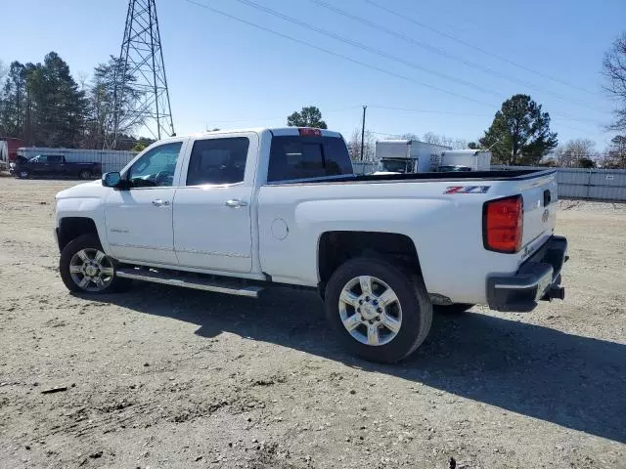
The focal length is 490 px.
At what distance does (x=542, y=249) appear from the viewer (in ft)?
14.5

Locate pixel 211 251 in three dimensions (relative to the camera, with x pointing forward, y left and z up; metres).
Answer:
(5.04, 1.04, -0.18)

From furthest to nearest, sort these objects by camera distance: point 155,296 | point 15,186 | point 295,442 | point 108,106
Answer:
point 108,106 > point 15,186 > point 155,296 > point 295,442

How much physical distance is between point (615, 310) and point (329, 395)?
4.16 m

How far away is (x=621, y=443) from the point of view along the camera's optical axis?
9.86 ft

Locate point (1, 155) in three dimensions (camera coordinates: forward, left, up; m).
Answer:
(44.81, 28.54, 7.21)

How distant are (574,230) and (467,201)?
12152mm

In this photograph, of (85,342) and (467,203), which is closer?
(467,203)

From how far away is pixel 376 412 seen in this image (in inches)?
132

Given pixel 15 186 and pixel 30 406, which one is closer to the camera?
pixel 30 406

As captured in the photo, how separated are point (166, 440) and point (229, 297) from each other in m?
3.20

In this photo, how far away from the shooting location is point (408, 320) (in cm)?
392

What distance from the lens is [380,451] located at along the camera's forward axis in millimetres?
2908

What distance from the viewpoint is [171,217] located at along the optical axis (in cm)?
531

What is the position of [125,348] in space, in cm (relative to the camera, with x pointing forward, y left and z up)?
(448, 172, -104)

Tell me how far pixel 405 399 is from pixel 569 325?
8.86 feet

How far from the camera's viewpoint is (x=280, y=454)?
2883 millimetres

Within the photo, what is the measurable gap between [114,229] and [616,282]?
23.0ft

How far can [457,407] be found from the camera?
3451 millimetres

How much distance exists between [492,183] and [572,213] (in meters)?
19.3

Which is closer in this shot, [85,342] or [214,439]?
[214,439]

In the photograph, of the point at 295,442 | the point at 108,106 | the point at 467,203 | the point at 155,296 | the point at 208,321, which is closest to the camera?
the point at 295,442

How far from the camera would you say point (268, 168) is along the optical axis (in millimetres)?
4844
